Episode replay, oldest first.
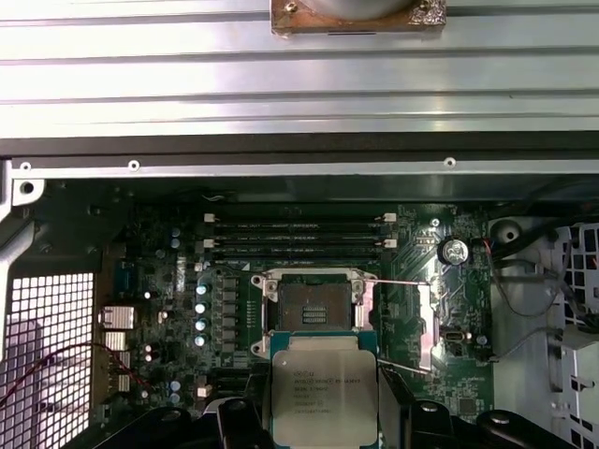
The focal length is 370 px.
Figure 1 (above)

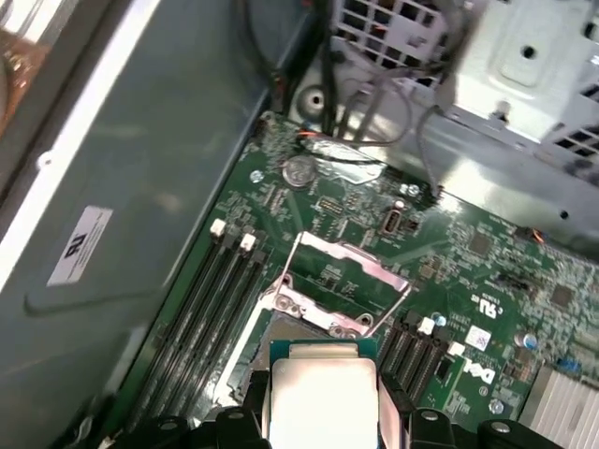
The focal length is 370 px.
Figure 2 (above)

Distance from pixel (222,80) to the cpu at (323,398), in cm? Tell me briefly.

Around 14.7 cm.

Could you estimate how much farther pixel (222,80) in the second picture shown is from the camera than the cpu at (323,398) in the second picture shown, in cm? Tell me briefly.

About 2.8 cm further away.

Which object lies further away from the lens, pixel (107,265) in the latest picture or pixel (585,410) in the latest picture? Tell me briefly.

Pixel (585,410) in the latest picture, I'd say.

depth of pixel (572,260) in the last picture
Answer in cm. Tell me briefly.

23.0 cm or so.

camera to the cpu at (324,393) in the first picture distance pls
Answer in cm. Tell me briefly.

15.0 cm, roughly.

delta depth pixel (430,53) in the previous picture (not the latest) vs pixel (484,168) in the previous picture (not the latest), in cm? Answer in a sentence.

It's 17.8 cm farther away.

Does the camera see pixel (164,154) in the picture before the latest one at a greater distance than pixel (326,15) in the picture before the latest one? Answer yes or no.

No

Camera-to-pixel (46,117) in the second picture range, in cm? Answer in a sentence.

I'd say 9.0 cm.

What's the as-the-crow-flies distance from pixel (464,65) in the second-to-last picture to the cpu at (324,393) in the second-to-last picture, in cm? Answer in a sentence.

My estimate is 31.5 cm.

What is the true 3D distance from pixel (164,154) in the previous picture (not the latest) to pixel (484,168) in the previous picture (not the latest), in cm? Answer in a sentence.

The distance is about 13.8 cm.

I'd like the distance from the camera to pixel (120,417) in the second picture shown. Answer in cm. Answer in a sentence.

The camera is 22.8 cm from pixel (120,417) in the second picture shown.

